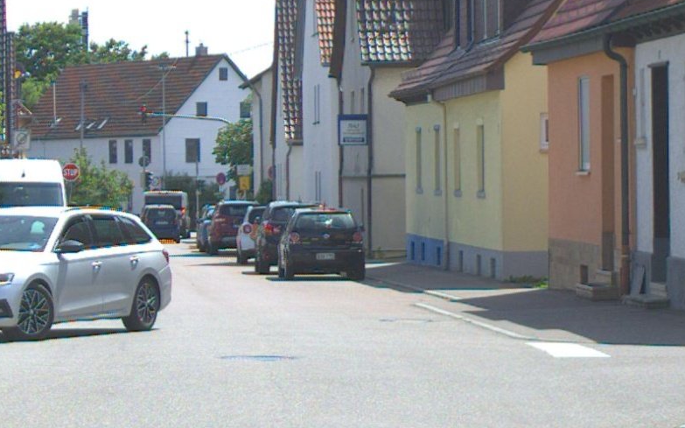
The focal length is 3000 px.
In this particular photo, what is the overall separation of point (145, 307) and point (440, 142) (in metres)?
34.6

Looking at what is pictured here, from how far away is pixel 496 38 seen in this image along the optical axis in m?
63.7

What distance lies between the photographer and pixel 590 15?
156 ft

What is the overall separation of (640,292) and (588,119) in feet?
17.7

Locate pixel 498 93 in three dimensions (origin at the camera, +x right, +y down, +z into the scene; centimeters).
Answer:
(295, -228, 5750)

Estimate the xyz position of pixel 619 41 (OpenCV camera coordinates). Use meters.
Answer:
(3.91, -2.42, 42.78)

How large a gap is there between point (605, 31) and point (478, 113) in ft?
58.0

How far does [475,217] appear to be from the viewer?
202 feet

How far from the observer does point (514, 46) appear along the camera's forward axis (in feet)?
190

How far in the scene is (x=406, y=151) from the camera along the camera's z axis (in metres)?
77.2

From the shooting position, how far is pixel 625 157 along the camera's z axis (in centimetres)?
4358

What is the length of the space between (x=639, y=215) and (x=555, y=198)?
10723 mm

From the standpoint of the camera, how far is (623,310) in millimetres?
38791

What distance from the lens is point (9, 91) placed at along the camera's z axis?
63145mm

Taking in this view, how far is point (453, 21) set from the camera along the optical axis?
7785cm

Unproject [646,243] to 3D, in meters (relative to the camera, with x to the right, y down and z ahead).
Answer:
(4.23, 0.42, 42.28)

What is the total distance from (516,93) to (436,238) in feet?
45.9

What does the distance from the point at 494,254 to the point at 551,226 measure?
499 centimetres
